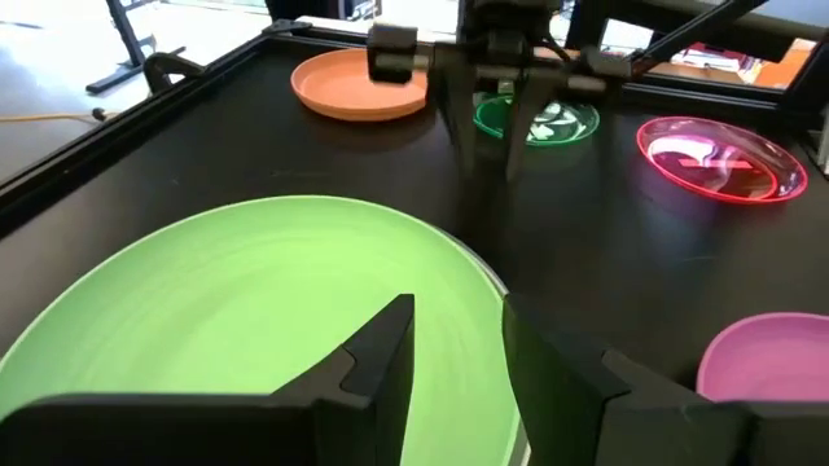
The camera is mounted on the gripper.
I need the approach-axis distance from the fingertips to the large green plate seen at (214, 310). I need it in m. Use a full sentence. The large green plate seen at (214, 310) lies ahead of the gripper tips, along the gripper axis, by 0.142 meters.
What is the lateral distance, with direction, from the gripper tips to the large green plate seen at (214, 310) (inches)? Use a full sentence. The lateral shift required before the jaws line up with the large green plate seen at (214, 310) is 5.6 inches left.
